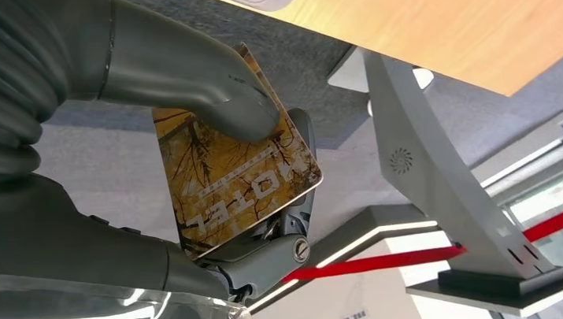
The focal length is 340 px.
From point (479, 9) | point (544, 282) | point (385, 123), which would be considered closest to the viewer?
point (479, 9)

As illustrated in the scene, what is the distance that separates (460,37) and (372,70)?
3.561 ft

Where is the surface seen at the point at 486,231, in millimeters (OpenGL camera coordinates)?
(603, -212, -1006)

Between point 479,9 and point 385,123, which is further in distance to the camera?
point 385,123

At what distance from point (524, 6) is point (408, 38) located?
5.13 inches

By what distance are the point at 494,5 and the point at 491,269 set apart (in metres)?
0.88

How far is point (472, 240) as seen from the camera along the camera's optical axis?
102.3cm

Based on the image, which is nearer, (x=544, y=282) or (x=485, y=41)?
(x=485, y=41)

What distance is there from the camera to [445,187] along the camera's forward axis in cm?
111.1

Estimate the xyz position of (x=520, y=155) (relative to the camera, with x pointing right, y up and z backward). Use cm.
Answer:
(228.1, 3.6, -327.3)

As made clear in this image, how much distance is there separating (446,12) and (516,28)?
0.12m

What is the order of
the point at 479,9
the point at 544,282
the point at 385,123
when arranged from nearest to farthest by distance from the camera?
1. the point at 479,9
2. the point at 544,282
3. the point at 385,123

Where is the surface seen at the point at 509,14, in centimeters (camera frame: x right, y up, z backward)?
(23.4, 14.9, -35.5)

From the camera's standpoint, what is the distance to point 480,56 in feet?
1.31

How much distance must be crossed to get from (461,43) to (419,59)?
4.7cm

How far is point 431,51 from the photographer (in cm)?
36.4

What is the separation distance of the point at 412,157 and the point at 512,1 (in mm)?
918

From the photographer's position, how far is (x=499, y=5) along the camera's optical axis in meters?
0.34

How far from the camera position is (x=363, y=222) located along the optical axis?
132.37 inches

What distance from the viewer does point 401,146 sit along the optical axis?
1.25 metres

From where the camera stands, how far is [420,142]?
1.20m

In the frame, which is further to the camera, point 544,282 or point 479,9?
point 544,282

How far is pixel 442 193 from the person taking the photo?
3.667 feet
